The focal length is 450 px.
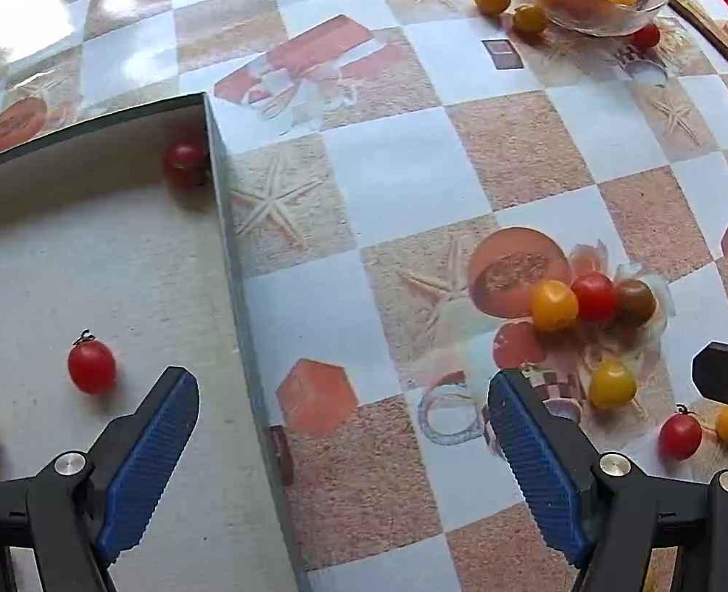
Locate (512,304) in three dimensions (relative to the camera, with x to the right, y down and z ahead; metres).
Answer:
(0.066, 0.005, 0.193)

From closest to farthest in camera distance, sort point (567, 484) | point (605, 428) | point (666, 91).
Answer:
point (567, 484) < point (605, 428) < point (666, 91)

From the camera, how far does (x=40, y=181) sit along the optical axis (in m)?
0.184

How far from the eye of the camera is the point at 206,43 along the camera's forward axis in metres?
0.221

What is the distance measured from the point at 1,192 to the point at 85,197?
0.189 ft

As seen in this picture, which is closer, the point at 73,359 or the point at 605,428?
the point at 73,359

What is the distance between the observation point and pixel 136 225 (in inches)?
7.44

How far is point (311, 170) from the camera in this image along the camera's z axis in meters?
0.204

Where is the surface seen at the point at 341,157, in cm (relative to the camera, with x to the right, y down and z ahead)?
(-1.0, -6.6, 20.6)

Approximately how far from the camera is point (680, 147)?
0.223 meters

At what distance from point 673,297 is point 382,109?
0.185 metres

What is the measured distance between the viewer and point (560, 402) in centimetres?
18.3

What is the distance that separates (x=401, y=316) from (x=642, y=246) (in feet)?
0.450

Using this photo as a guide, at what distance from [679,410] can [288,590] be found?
0.665 ft

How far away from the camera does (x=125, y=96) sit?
209 millimetres

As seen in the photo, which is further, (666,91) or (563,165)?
(666,91)

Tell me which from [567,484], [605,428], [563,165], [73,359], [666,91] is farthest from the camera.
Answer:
[666,91]

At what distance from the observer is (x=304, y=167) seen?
0.204 m

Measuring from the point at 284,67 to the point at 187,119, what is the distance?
2.73 inches

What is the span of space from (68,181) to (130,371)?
107 millimetres

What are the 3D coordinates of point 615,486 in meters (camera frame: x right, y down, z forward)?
(0.047, 0.037, 0.069)

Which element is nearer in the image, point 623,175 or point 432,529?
point 432,529

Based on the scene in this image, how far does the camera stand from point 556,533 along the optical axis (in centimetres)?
7.1
